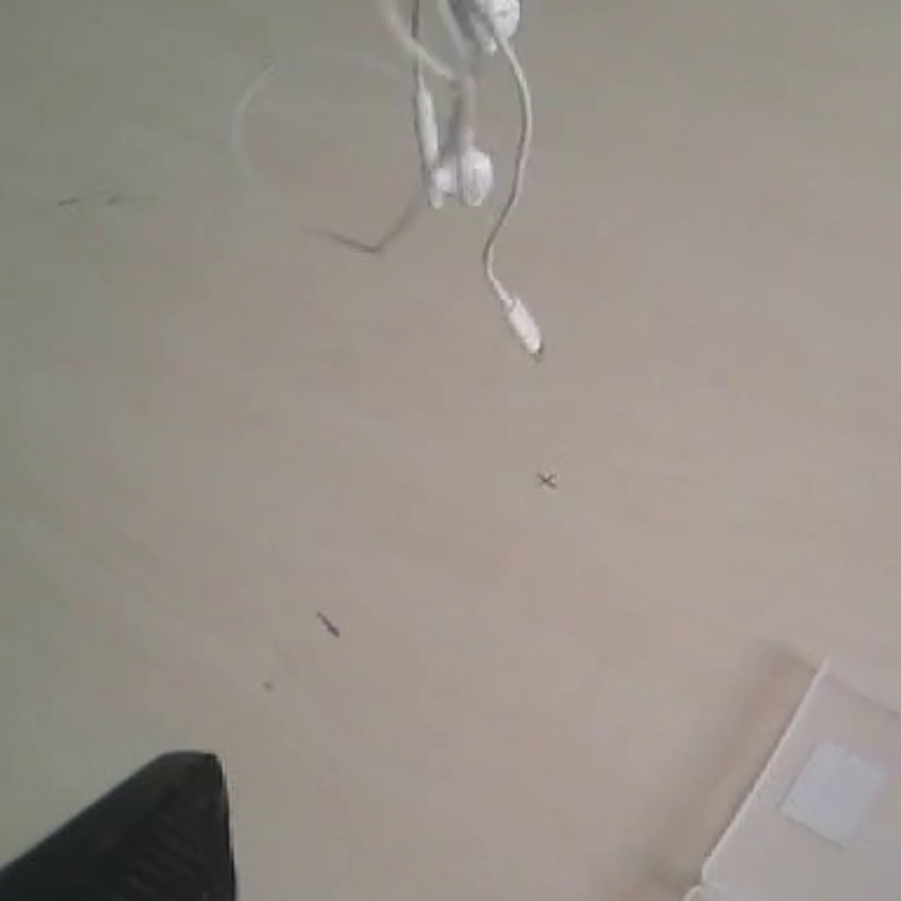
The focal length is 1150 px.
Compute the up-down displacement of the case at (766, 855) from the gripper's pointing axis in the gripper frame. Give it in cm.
Down by 16.9cm.
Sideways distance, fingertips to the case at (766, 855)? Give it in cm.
Right by 6.5cm.
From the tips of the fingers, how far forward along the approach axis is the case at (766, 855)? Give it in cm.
About 22.3cm.
